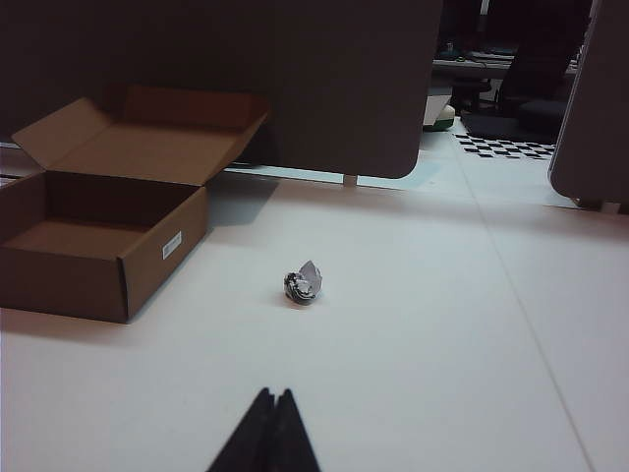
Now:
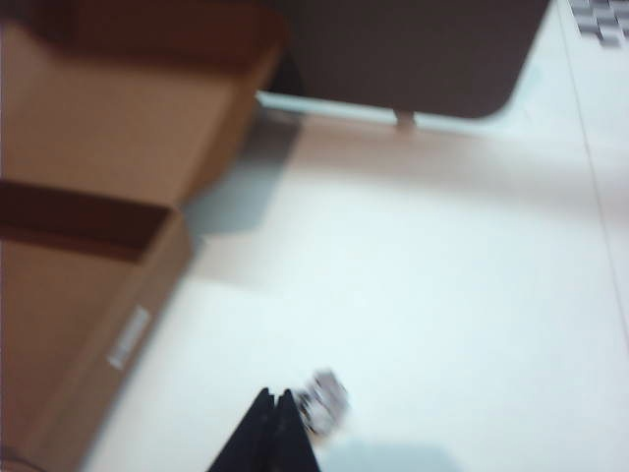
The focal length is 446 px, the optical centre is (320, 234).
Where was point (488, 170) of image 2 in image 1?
[409, 204]
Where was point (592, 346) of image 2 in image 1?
[481, 271]
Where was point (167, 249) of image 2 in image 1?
[198, 204]
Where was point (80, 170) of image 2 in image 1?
[134, 173]
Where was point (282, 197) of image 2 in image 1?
[268, 211]
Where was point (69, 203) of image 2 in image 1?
[125, 189]
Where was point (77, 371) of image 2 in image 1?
[150, 234]
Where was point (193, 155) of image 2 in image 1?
[212, 168]
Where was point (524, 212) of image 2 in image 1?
[433, 220]
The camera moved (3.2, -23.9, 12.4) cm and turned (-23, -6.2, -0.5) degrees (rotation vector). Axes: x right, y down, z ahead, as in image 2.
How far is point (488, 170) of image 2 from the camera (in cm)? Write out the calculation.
In image 1: (409, 204)
Lens distortion: small
Corrected for the turn = (409, 204) rotated by (23, 6.2, 0.5) degrees = (476, 5)
Shift in y = 5 − 170 = -165 px
Pixels from centre = 5 − 234 = -229 px
Depth = (focal length × move down − pixels from centre × move ahead) / shift = (446 × (-23.9) − (-229) × 12.4) / (-165) = (-10659.4 − (-2839.6)) / (-165) = -7819.8 / (-165) = 47.4 cm
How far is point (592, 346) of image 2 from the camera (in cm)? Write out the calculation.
In image 1: (481, 271)
Lens distortion: small
Corrected for the turn = (481, 271) rotated by (23, 6.2, 0.5) degrees = (549, 86)
Shift in y = 86 − 346 = -260 px
Pixels from centre = 86 − 234 = -148 px
Depth = (focal length × move down − pixels from centre × move ahead) / shift = (446 × (-23.9) − (-148) × 12.4) / (-260) = (-10659.4 − (-1835.2)) / (-260) = -8824.2 / (-260) = 33.9 cm
